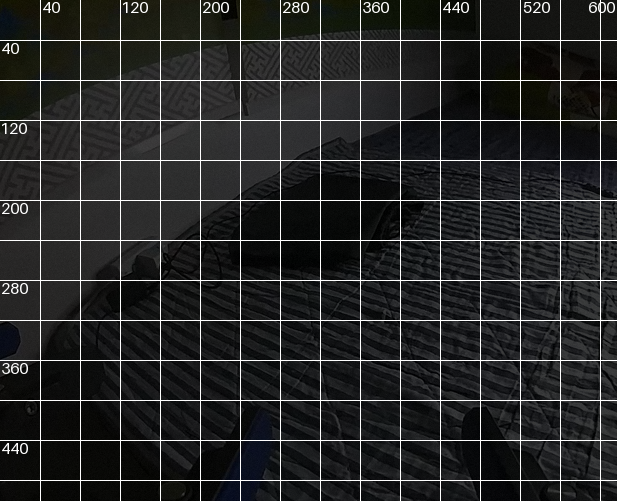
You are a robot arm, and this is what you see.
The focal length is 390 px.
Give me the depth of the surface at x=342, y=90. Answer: 106.1 cm
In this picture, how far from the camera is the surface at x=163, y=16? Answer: 58.8 cm
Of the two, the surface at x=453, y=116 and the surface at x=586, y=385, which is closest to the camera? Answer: the surface at x=586, y=385
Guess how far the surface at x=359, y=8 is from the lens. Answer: 94.7 cm
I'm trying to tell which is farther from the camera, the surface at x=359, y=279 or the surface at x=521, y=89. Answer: the surface at x=521, y=89
